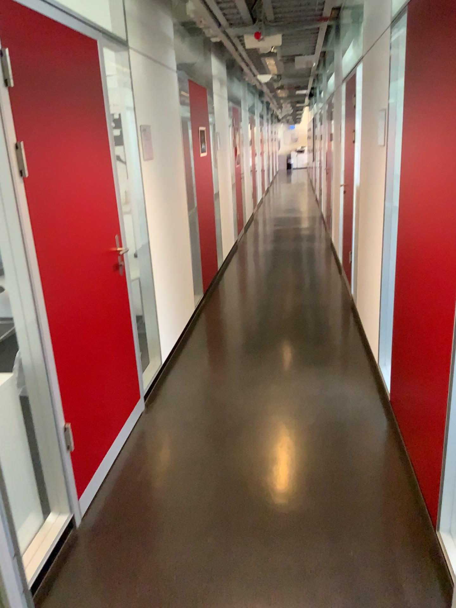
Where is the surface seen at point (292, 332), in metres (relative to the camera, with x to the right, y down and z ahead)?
(0.56, 0.30, 4.36)

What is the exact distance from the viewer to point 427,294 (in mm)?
2182

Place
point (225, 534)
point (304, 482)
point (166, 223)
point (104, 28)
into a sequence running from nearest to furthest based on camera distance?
point (225, 534), point (304, 482), point (104, 28), point (166, 223)

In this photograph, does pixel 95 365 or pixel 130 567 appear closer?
pixel 130 567

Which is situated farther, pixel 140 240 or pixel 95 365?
pixel 140 240

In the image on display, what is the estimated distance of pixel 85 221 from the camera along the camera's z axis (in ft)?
7.84

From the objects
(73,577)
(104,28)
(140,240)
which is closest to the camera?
(73,577)

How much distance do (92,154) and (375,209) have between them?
1767mm

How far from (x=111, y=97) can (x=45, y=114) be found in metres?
1.08

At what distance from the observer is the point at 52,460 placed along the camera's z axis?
6.84ft

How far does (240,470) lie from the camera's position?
254cm

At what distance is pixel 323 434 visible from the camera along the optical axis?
9.20 ft

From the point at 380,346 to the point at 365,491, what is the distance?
114 cm

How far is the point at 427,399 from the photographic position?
216 centimetres

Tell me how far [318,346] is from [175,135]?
211 cm

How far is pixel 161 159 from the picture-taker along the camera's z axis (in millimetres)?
3840

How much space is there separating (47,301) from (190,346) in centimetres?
224

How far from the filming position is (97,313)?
2.52 m

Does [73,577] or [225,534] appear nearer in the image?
[73,577]

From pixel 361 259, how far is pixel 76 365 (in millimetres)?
2253

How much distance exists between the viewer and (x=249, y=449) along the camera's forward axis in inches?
107

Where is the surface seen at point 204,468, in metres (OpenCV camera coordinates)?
(-0.12, 0.87, 2.58)

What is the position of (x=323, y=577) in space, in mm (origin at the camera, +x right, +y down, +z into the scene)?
(360, 1050, 1895)
